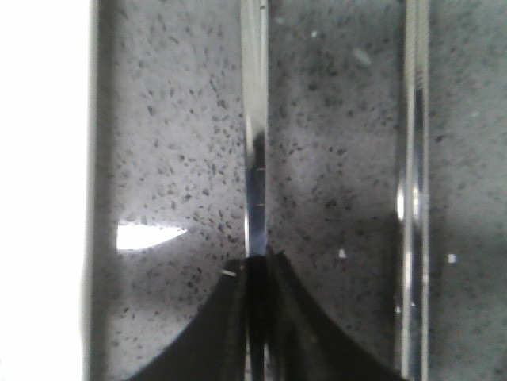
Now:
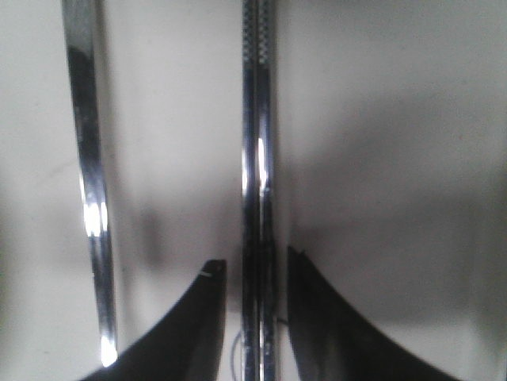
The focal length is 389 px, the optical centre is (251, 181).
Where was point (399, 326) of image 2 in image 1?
on the gripper
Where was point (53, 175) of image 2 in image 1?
out of view
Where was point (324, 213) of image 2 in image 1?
out of view
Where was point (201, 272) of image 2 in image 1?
on the gripper
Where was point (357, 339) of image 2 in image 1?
on the gripper
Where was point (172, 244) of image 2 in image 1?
out of view
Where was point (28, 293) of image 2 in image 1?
out of view
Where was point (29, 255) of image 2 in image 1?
out of view
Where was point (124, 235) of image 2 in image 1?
out of view
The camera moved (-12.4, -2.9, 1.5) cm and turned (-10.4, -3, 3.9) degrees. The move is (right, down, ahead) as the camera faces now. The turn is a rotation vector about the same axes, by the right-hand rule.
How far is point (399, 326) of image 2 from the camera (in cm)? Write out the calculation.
Match in image 1: it moves with the camera, so can't triangulate
Estimated depth ≈ 7.5 cm
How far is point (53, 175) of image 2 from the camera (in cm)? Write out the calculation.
Match in image 1: out of view, so can't triangulate
Estimated depth ≈ 12.3 cm
